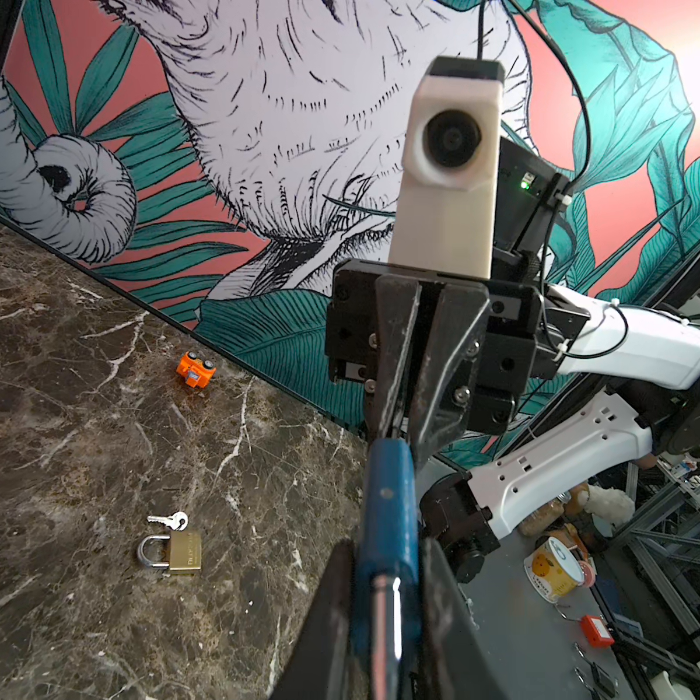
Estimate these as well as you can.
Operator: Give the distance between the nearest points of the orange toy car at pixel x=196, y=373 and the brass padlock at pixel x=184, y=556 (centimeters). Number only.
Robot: 19
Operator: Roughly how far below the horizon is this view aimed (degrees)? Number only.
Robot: 22
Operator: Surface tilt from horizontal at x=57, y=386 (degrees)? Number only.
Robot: 0
